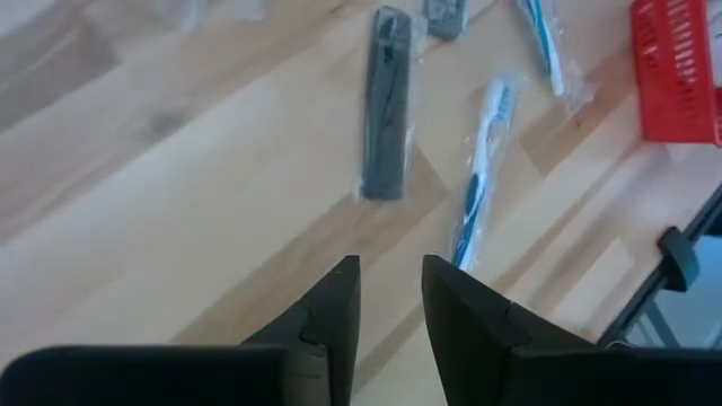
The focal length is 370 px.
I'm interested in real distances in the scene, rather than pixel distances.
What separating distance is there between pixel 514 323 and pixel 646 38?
36.0 cm

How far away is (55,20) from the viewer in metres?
0.181

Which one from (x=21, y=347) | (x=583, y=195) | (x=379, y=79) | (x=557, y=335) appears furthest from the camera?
(x=583, y=195)

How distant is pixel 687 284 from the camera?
336 millimetres

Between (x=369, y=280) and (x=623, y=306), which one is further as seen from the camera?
(x=623, y=306)

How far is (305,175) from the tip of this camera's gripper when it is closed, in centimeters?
12.9

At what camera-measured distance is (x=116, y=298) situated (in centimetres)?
18.9

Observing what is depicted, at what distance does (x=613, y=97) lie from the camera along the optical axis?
1.033 feet

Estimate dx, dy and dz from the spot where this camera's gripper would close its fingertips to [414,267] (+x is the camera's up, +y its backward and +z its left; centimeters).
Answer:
(-2.3, -14.0, -2.5)

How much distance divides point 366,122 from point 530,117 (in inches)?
5.43

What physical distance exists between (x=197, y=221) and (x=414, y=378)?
0.173 metres

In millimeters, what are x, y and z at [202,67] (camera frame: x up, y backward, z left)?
(79, -204, 91)

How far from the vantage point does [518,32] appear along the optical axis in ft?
0.920

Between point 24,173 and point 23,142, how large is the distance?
15 mm

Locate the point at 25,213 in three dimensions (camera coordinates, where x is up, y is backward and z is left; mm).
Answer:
(-3, -176, 165)

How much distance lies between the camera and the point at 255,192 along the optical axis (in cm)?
21.4

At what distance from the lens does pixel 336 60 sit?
0.231 m

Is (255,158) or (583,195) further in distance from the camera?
(583,195)

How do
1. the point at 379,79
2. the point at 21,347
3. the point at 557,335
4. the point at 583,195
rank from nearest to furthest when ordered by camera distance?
the point at 557,335, the point at 21,347, the point at 379,79, the point at 583,195

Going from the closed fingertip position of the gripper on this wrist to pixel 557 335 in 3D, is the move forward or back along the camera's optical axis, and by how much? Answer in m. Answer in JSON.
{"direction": "back", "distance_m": 0.049}

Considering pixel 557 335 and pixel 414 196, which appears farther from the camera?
pixel 414 196

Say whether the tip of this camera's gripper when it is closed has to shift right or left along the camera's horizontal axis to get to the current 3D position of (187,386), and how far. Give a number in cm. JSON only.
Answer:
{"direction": "left", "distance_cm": 2.7}

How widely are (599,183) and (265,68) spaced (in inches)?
11.11

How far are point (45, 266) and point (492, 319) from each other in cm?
21.3

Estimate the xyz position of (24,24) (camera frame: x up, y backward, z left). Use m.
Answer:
(0.089, -0.177, 0.165)

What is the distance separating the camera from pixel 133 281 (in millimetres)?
192

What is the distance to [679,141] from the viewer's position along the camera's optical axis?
0.289 m
